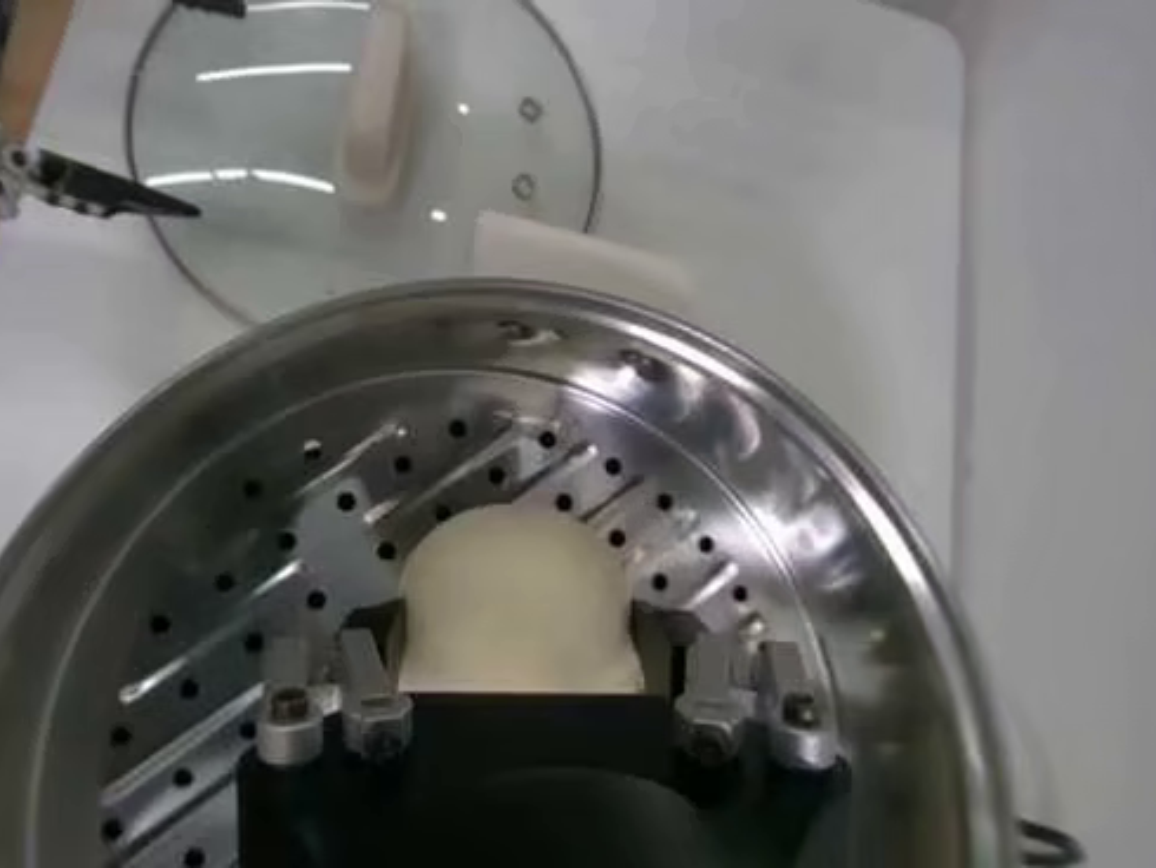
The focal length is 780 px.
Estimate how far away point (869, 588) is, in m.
0.237
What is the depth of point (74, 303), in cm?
42.3
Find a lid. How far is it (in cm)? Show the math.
Location: (246, 79)
Opposite edges: (135, 170), (596, 135)
Apparent size = sqrt((596 - 135)**2 + (170 - 135)**2) = 462 px
Actual size ~ 27.8 cm
Distance = focal length * actual size / apparent size = 780 * 27.8 / 462 = 46.9 cm
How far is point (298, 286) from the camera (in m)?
0.439
